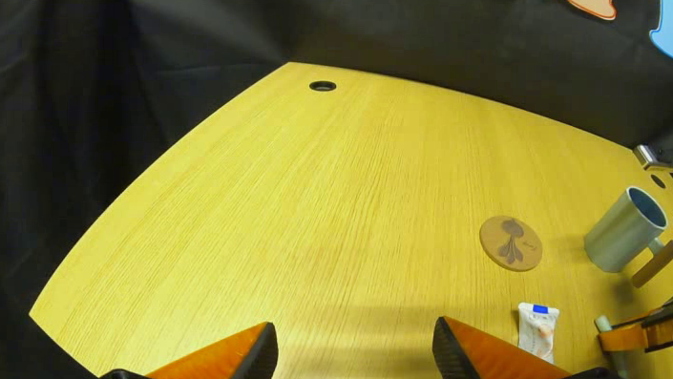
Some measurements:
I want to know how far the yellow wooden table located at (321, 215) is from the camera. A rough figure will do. Around 32 centimeters.
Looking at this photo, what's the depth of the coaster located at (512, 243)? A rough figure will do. It's 30 centimeters away.
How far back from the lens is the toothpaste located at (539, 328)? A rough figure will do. The depth is 21 centimeters.
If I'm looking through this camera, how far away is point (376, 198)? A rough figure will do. It's about 35 centimeters away.
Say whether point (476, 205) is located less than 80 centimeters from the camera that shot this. yes
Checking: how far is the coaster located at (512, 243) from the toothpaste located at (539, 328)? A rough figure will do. approx 12 centimeters
